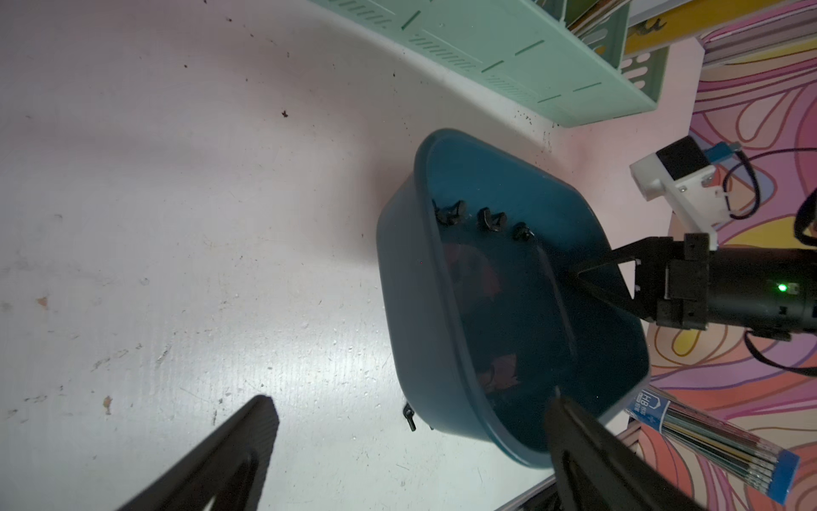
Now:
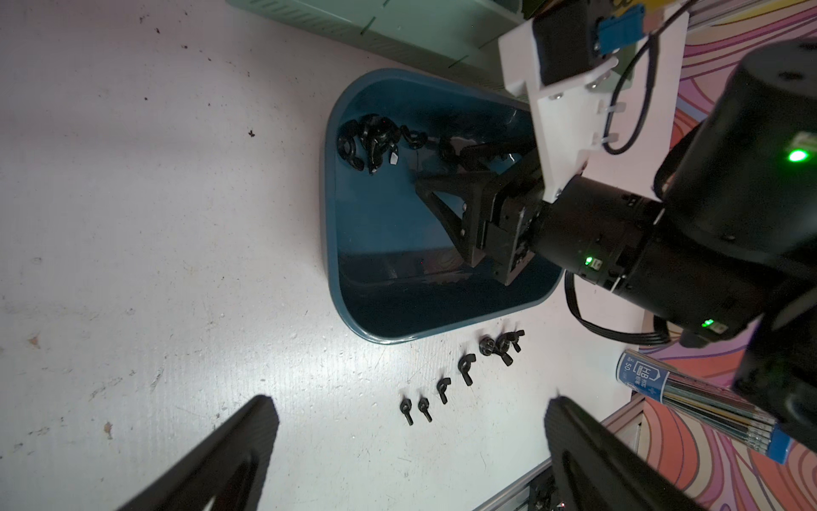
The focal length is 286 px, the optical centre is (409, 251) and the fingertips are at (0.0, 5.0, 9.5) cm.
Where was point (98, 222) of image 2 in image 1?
[123, 186]
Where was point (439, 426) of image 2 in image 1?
[440, 435]
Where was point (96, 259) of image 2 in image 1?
[117, 223]
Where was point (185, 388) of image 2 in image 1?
[191, 369]
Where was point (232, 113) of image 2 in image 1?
[267, 91]
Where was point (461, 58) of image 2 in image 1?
[495, 63]
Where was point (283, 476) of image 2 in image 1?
[280, 472]
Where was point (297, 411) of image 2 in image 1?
[301, 405]
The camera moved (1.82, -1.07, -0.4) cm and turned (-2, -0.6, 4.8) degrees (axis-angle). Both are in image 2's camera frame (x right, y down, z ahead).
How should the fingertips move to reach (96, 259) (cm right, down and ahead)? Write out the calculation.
In image 1: (117, 223)
Lens distortion: small
With the camera's turn undone = (117, 223) rotated by (2, 0.6, -4.8) degrees = (121, 238)
Parallax in x = 121 - 96 = 25 px
Pixels from centre = 121 - 409 = -288 px
Depth = (focal length * move right - pixels from centre * move ahead) / parallax = (286 * 1.82 - (-288) * (-0.4)) / 25 = (520.52 - 115.2) / 25 = 405.32 / 25 = 16.2 cm
Right of the camera = (x - centre x) * depth / focal length = (96 - 409) * 16.2 / 286 = -17.7 cm
Down from the camera = (y - centre y) * depth / focal length = (259 - 251) * 16.2 / 286 = 0.5 cm
Offset = (right, down, depth) - fingertips = (-17.7, 0.5, 16.2) - (0.0, 5.0, 9.5) = (-17.7, -4.5, 6.7) cm
If I closed now, would that point be between the fingertips? no
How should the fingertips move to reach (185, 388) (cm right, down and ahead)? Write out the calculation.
In image 1: (191, 369)
Lens distortion: small
With the camera's turn undone = (191, 369) rotated by (2, 0.6, -4.8) degrees = (209, 374)
Parallax in x = 209 - 185 = 24 px
Pixels from centre = 209 - 409 = -200 px
Depth = (focal length * move right - pixels from centre * move ahead) / parallax = (286 * 1.82 - (-200) * (-0.4)) / 24 = (520.52 - 80) / 24 = 440.52 / 24 = 18.4 cm
Right of the camera ~ -14.5 cm
Down from the camera ~ 8.3 cm
Offset = (right, down, depth) - fingertips = (-14.5, 8.3, 18.4) - (0.0, 5.0, 9.5) = (-14.5, 3.3, 8.9) cm
If I closed now, would that point be between the fingertips? no
